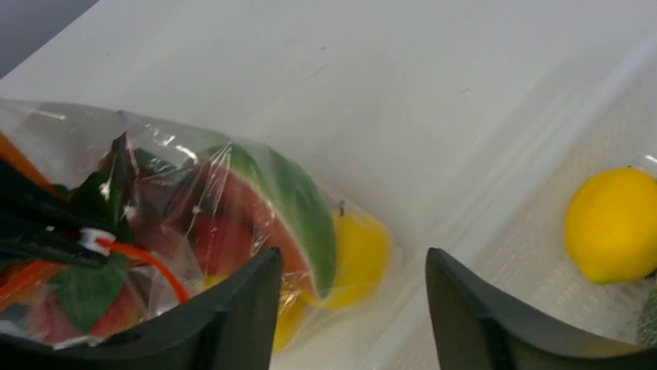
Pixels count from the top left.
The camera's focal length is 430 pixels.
**Could you estimate how far the white perforated basket seen at (644, 119) is from the fingertips of the gripper?**
about 28.6 centimetres

**Could you estimate how far the watermelon slice seen at (256, 186) is from the fingertips of the gripper?**
about 13.0 centimetres

**Could you estimate how far the lemon seen at (622, 218) is from the fingertips of the gripper?**
about 21.6 centimetres

